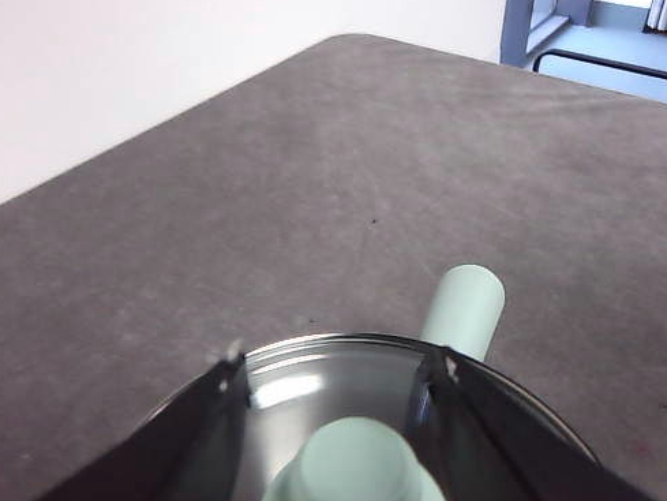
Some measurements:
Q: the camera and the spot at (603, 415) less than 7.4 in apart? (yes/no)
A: No
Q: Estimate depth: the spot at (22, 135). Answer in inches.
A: 22.0
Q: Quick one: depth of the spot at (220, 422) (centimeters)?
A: 10.1
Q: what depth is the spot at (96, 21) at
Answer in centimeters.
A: 57.5
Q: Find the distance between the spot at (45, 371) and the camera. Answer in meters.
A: 0.413
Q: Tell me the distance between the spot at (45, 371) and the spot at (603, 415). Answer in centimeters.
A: 35.3
